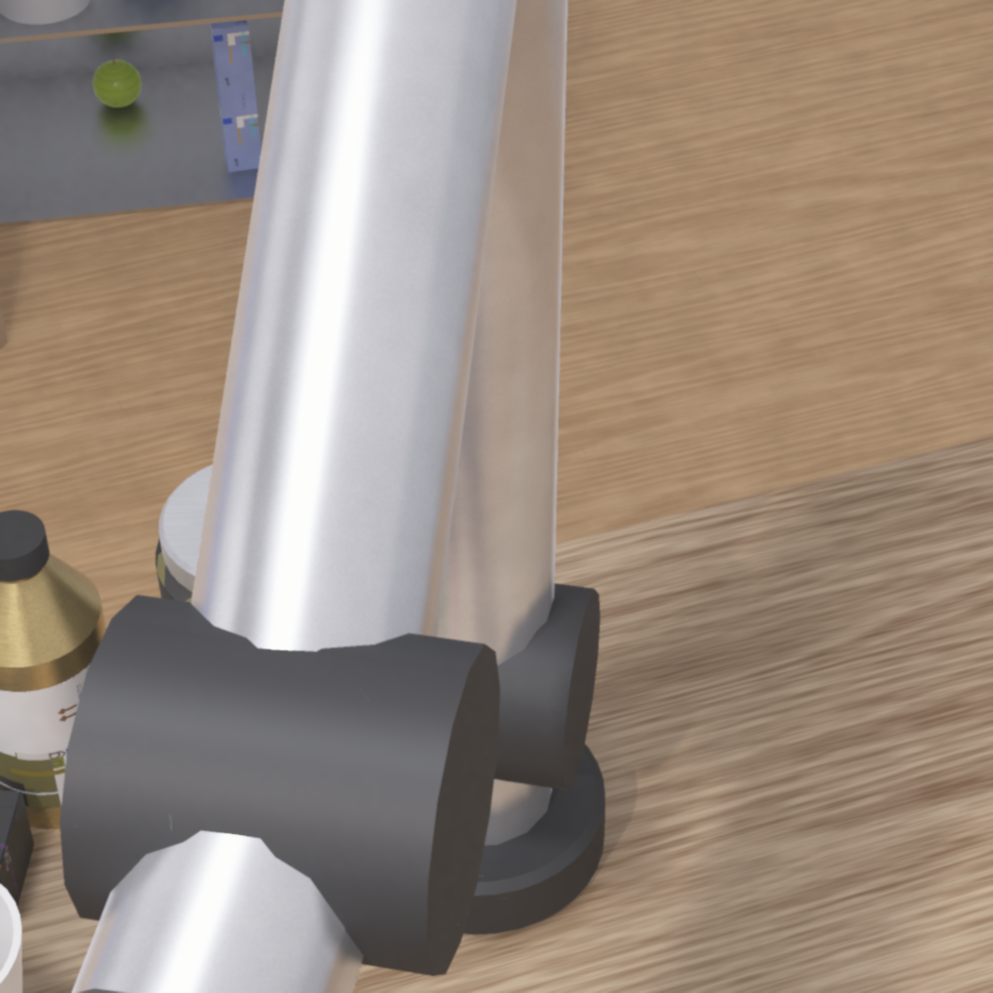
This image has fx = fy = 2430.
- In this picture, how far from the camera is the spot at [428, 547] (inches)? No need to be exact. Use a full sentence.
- Relative to the camera, the spot at [428, 547] sits at a depth of 25 inches.
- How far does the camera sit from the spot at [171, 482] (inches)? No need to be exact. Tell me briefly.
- The scene depth at the spot at [171, 482] is 104 inches.
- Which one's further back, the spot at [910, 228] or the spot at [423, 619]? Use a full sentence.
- Of the spot at [910, 228] and the spot at [423, 619], the more remote from the camera is the spot at [910, 228].
